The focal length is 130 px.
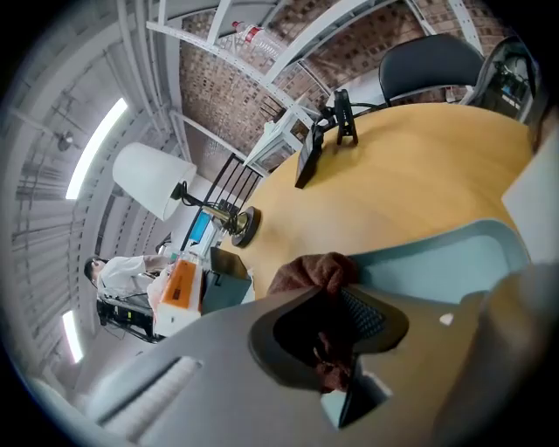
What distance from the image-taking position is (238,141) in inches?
86.79

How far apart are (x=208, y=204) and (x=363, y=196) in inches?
13.40

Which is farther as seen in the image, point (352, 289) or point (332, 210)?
point (332, 210)

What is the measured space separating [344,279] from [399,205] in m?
0.096

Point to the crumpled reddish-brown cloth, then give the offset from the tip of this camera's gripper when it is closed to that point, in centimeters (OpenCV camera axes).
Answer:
(314,273), offset (2.1, -0.7, 0.3)

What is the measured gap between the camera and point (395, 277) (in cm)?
8.8

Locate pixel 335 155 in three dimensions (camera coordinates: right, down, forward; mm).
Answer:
(103, -128, 227)

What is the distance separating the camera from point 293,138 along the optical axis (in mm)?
843

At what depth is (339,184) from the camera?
0.625 feet

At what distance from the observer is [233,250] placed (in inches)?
15.94

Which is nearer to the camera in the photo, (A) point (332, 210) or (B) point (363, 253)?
(B) point (363, 253)

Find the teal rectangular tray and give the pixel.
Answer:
(441,263)

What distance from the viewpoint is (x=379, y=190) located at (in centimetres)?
13.5

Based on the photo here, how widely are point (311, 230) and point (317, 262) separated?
8.2cm

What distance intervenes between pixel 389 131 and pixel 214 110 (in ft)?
8.174

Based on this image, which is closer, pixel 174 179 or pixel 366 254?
pixel 366 254

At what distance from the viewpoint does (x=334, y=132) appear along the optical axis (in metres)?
0.263

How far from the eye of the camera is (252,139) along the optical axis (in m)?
2.001

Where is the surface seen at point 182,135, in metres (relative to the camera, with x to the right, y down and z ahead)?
(-2.378, -2.089, 2.397)
